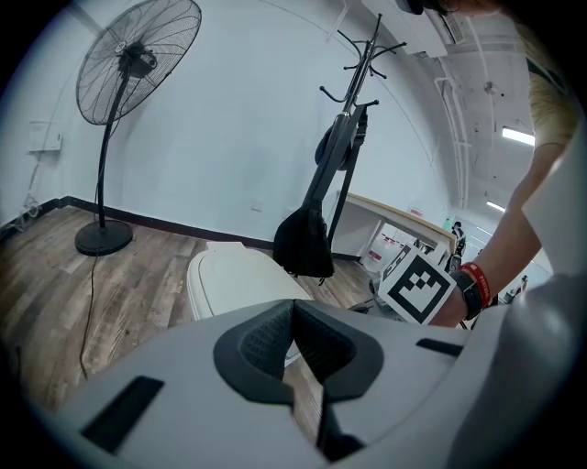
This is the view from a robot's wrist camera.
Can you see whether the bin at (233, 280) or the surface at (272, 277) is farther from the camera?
the surface at (272, 277)

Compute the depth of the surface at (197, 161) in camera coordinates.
82.1 cm

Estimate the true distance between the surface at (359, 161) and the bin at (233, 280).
159.0 cm

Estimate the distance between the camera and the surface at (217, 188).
95.2 cm

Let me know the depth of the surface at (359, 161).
131.0 cm

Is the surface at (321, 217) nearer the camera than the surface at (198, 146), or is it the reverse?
the surface at (321, 217)

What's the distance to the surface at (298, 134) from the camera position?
99.1 cm

